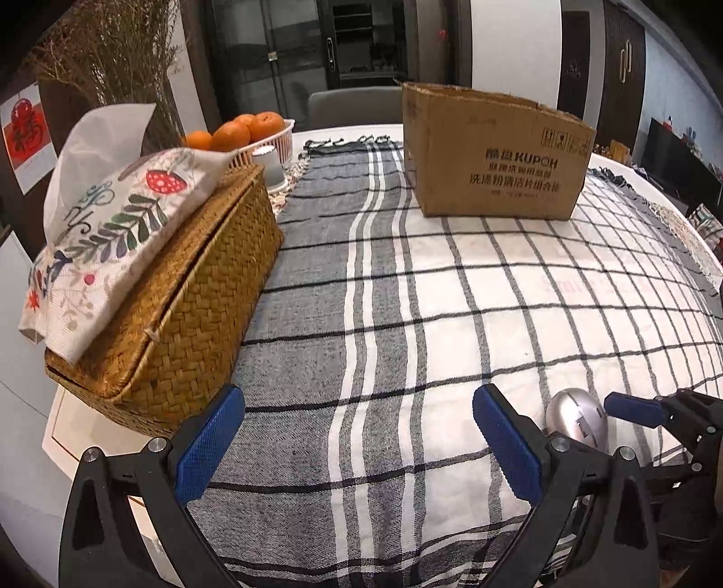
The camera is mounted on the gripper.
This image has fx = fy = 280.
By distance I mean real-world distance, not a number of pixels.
Question: What distance is there between the spot at pixel (x=140, y=382) and the spot at pixel (x=204, y=92)? Answer in a sentence.
Answer: My estimate is 71.1 inches.

Question: Along the optical axis, what's the offset from the spot at pixel (x=254, y=297) to the spot at pixel (x=204, y=92)? Tell me briefly.
Answer: 32.8 inches.

Question: Estimate the distance from the camera to the spot at pixel (x=213, y=428). Tell me briefly.
Answer: Approximately 3.2 inches.

Question: Give me the depth of the spot at pixel (x=385, y=391). Tell me briefly.
Answer: Maybe 7.3 inches.

Question: Which is farther away in this picture, the spot at pixel (x=299, y=249) or the spot at pixel (x=140, y=382)? Answer in a sentence.
Answer: The spot at pixel (x=299, y=249) is further away.

